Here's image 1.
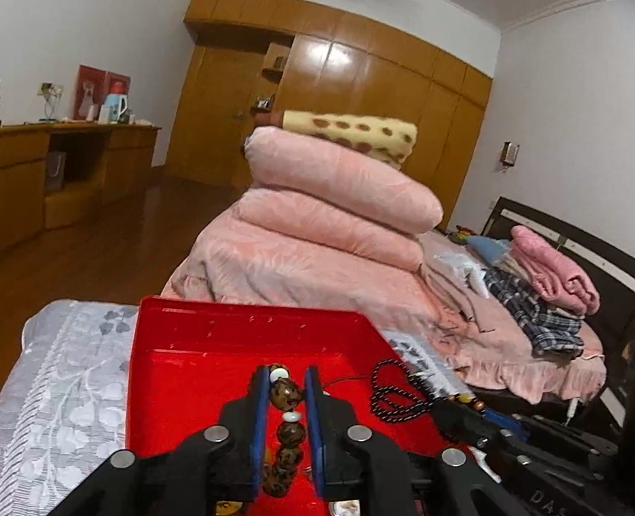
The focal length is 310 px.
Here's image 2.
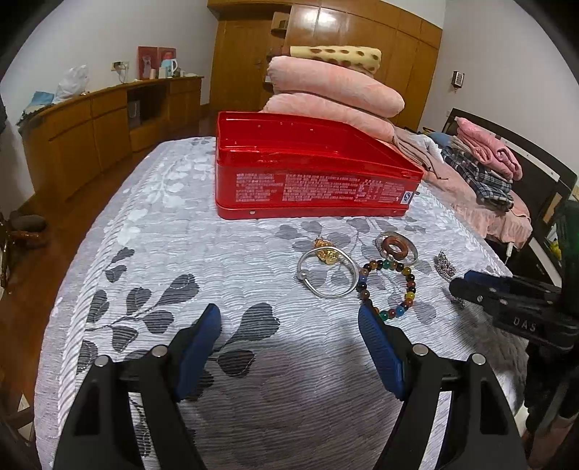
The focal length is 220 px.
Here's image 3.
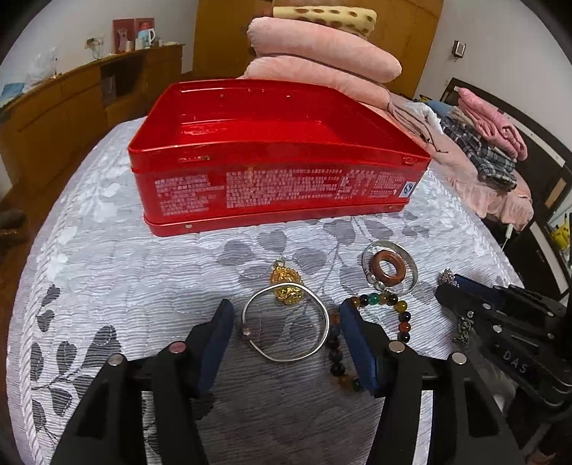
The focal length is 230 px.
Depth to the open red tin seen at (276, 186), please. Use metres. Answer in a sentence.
The camera is separated from the open red tin seen at (276, 186) by 0.146 m.

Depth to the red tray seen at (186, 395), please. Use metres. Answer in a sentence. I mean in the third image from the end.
In camera coordinates, the red tray seen at (186, 395) has a depth of 0.243 m.

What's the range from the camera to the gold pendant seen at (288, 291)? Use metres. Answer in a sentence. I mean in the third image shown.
The depth at the gold pendant seen at (288, 291) is 0.131 m.

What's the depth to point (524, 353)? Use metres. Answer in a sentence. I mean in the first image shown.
The depth of point (524, 353) is 0.877 m.

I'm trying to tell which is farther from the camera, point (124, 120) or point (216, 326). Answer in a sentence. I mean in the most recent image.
Between point (124, 120) and point (216, 326), the one lying at greater depth is point (124, 120).

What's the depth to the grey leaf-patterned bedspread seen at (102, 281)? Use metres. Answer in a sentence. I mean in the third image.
The picture puts the grey leaf-patterned bedspread seen at (102, 281) at a depth of 0.111 m.

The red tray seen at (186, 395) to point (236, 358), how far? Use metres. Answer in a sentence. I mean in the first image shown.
Between the red tray seen at (186, 395) and point (236, 358), the distance is 0.078 m.

